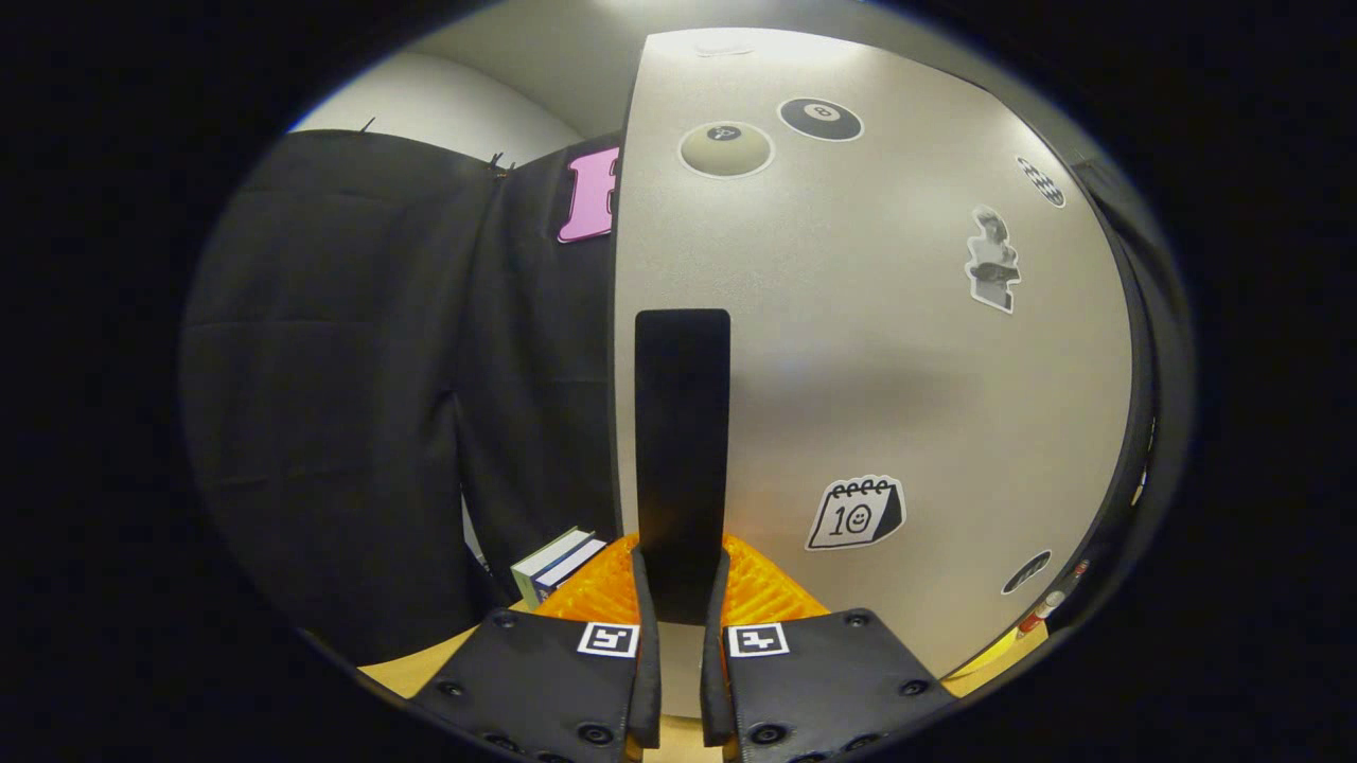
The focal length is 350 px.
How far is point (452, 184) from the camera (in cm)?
69.9
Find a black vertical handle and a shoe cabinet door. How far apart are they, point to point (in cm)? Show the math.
Black vertical handle: pixel (681, 424), depth ≈ 11.4 cm
Shoe cabinet door: pixel (870, 349), depth ≈ 13.8 cm
Offset in the image plane ≈ 9.0 cm
Depth offset = 13.8 − 11.4 = 2.4 cm
Total distance = √(offset in the image plane² + depth offset²) = √(9.0² + 2.4²) = 9.3 cm
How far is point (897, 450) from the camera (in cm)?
13.9
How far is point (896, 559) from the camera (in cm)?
14.3
